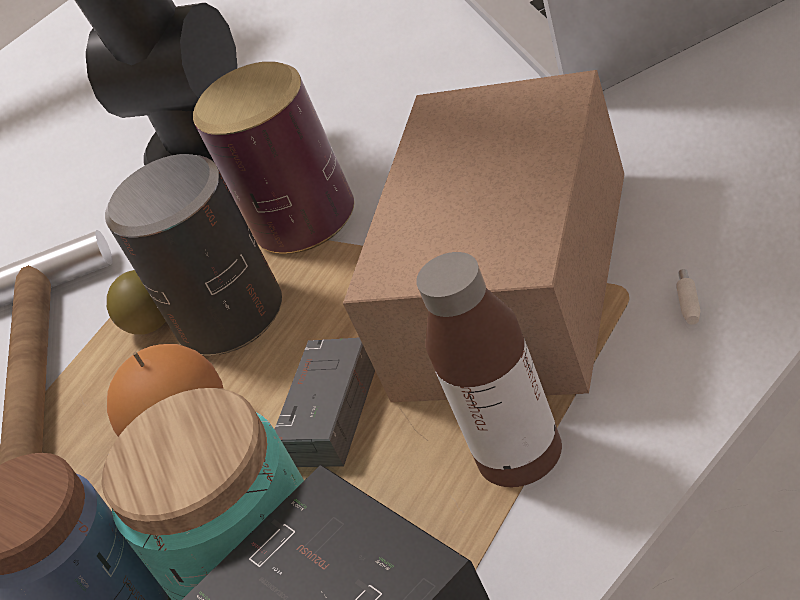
Pick the nearer of the box located at (502, 208) and the ball located at (132, 305).

the box

I want to know how far the can located at (194, 253) is from the camera.

76.5 centimeters

Distance from the can located at (194, 253) to the ball located at (132, 305)?

8.9 centimeters

